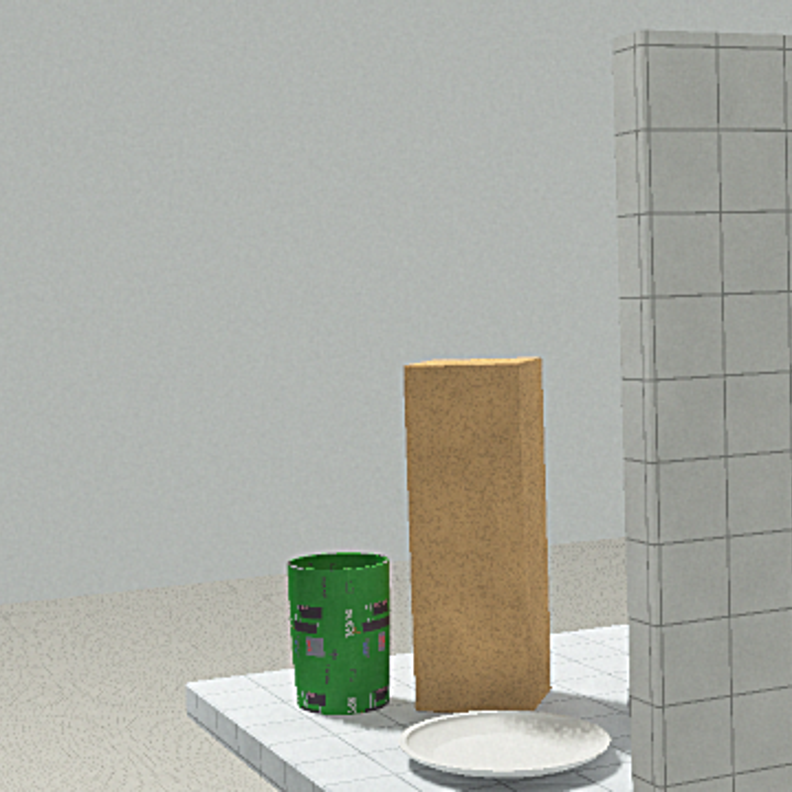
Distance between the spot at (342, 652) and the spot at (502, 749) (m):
0.16 metres
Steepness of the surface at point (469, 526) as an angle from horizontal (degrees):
90°
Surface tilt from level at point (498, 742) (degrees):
1°
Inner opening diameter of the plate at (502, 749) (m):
0.13 metres
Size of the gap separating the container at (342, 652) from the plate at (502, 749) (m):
0.08 metres
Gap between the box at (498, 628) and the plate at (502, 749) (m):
0.03 metres
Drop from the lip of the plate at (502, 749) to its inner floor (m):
0.01 metres
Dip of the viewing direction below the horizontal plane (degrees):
4°
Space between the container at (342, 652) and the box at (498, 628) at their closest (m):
0.02 metres
